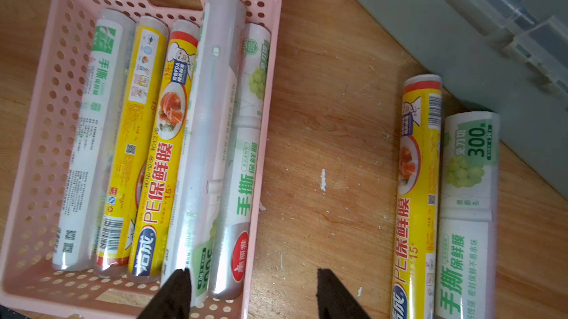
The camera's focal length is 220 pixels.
How much should the hand move in the plane perpendicular to the gripper's axis to point right at the pink basket at (44,106)?
Answer: Left by 24.4 cm and up by 3.2 cm.
How far would my fingertips travel in a straight line to get to the white-green roll at (469,189)?
Answer: Approximately 27.9 cm.
The yellow roll at (417,189), left of the hand or right of it?
Answer: Right.
